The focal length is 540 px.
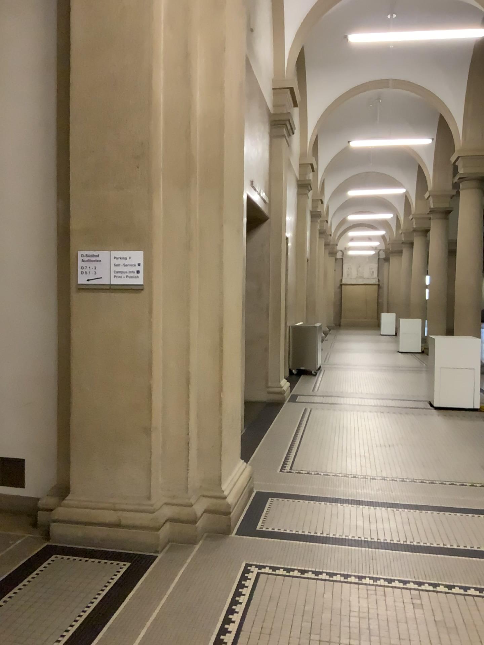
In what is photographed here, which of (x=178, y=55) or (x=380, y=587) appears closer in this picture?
(x=380, y=587)

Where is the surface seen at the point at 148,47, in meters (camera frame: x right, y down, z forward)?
(-0.57, -1.65, 3.26)

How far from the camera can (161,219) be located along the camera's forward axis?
3.32 m

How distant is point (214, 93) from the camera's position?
350 cm

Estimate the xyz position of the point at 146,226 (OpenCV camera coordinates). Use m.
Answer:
(-0.59, -0.57, 3.27)

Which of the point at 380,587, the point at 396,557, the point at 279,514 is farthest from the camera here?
the point at 279,514

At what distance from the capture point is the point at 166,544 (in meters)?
3.27

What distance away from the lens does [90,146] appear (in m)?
3.31

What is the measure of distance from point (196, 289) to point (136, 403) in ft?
2.67

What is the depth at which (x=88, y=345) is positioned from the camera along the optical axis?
3363 millimetres

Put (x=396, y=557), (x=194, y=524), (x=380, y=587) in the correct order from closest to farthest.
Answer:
(x=380, y=587), (x=396, y=557), (x=194, y=524)

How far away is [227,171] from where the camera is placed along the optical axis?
352 cm

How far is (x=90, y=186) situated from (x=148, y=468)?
1784mm

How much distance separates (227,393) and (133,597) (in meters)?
1.35

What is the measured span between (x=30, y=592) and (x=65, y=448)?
100 cm

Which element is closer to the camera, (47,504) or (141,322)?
(141,322)

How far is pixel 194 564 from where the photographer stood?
306 cm

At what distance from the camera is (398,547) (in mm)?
3305

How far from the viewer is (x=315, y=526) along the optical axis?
3.58 meters

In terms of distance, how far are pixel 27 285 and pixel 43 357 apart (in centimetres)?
52

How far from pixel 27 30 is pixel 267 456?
385 cm

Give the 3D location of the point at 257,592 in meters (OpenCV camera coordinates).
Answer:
(0.07, 1.41, 2.80)
